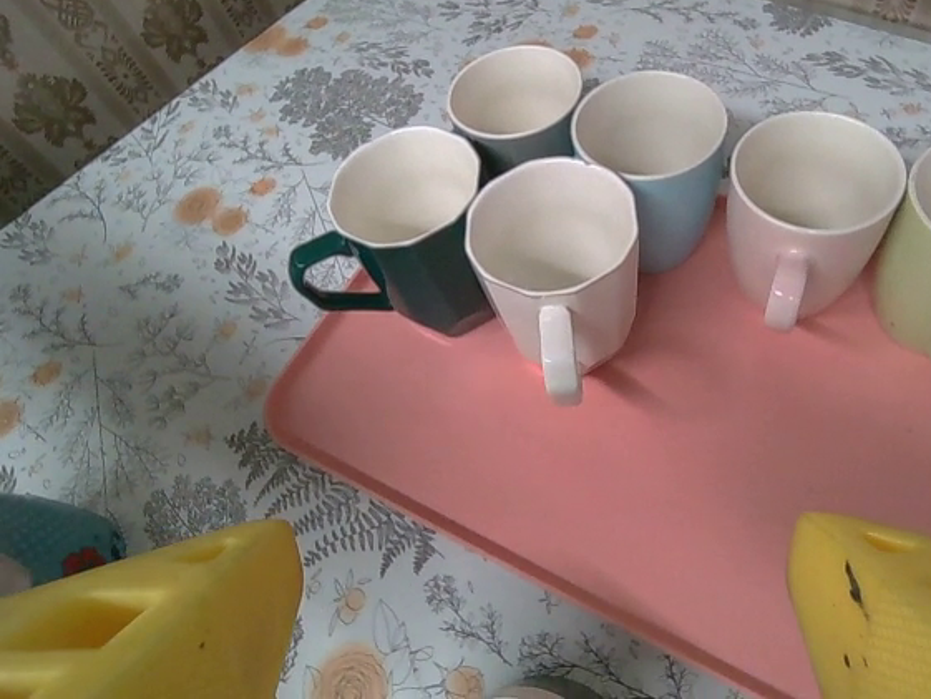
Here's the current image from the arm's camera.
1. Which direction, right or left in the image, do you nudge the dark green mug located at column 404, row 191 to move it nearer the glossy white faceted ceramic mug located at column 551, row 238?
right
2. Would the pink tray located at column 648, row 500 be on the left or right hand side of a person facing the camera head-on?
left
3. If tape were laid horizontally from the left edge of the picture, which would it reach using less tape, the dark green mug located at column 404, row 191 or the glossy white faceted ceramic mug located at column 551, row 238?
the dark green mug
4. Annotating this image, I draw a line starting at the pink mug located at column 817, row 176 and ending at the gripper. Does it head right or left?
left
